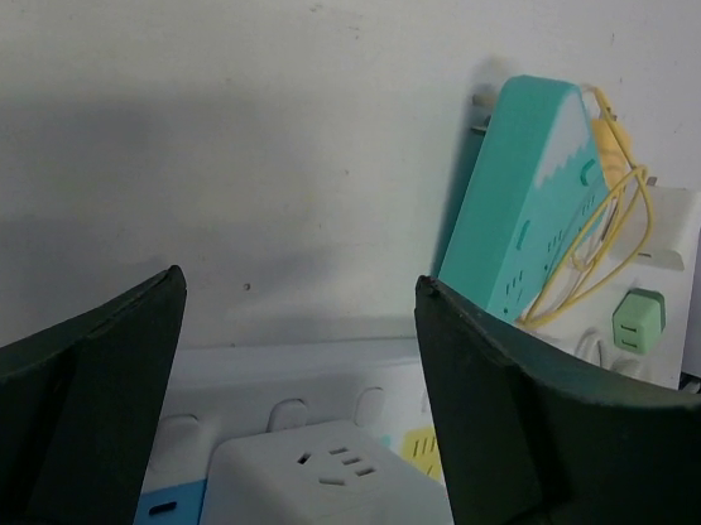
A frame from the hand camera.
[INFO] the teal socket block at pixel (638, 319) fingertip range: 15.4 inches
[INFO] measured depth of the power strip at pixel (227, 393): 6.1 inches
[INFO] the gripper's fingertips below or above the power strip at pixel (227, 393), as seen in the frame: Above
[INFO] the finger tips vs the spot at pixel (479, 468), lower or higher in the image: Higher
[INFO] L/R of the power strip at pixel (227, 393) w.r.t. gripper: Left
